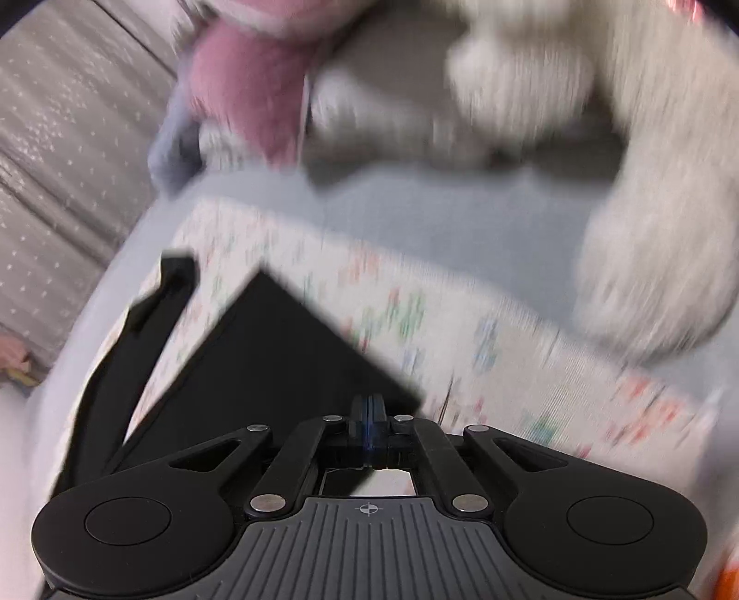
I need to know: is point x=516, y=427 over 10 in from the camera? (yes/no) -> No.
Tell me how far into the scene point x=585, y=225 sits, measured from the camera. -> ~6.5 in.
What's the distance from my viewpoint to point x=142, y=73? -> ~53.7 in.
Who's closer to the camera, point x=350, y=297 or point x=658, y=382? -> Point x=658, y=382.
distance point x=350, y=297 and point x=594, y=345 -> ~6.2 in.
